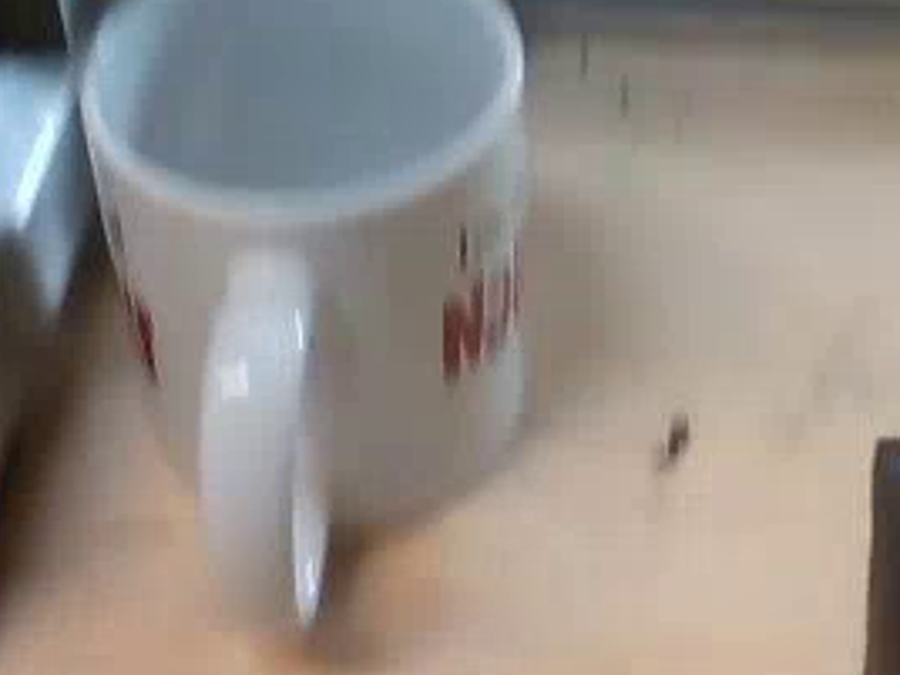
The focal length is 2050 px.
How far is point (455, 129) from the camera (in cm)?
39.2
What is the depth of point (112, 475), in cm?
42.1
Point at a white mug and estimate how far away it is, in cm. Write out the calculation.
Location: (300, 99)
Edge pixels: (130, 312), (518, 231)
Size in pixels = sqrt((518 - 130)^2 + (312 - 231)^2) = 396 px
Physical size: about 7.3 cm
Depth = focal length * physical size / size in pixels = 2050 * 7.3 / 396 = 37.8 cm
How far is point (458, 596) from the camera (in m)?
0.391
